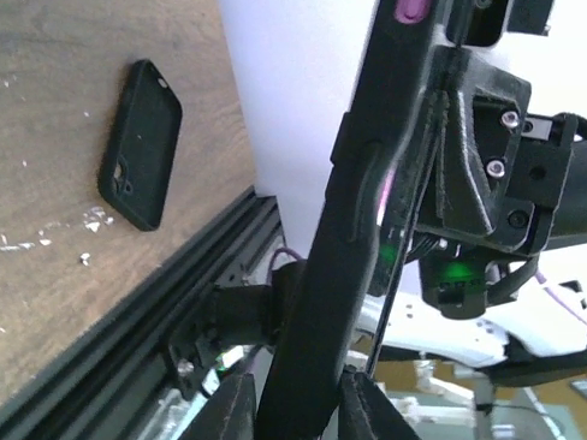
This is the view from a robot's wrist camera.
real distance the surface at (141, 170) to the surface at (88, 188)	68 mm
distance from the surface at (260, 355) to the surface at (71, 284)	326 mm
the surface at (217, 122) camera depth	596 mm
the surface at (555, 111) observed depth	645 mm
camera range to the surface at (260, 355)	601 mm
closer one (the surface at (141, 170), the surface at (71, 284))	the surface at (71, 284)
